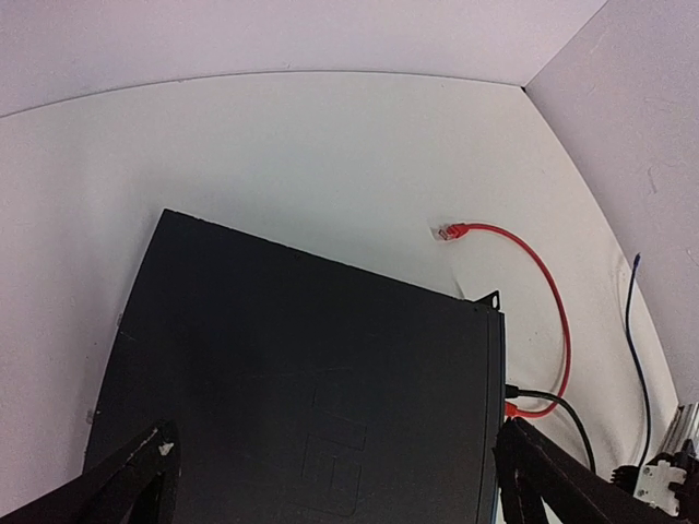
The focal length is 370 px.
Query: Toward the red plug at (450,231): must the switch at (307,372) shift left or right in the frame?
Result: Right.
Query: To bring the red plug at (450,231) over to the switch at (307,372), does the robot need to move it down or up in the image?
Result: Down.
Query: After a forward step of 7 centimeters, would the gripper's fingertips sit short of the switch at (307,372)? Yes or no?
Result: Yes.
